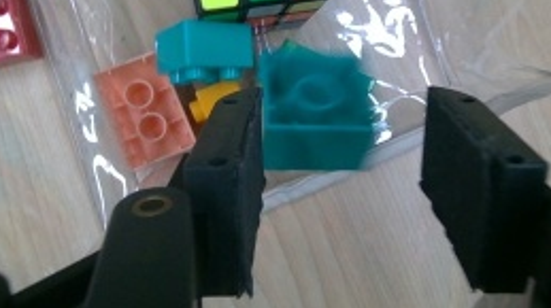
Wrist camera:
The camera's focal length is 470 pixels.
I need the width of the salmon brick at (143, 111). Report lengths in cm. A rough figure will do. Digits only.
3

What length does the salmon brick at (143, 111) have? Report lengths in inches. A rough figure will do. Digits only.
2

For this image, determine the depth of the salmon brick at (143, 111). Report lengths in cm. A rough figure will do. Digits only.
21

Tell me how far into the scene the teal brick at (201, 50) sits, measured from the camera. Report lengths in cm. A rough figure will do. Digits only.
19

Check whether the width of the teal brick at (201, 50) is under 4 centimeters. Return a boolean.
true

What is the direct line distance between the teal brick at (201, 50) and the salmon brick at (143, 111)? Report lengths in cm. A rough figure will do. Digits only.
4

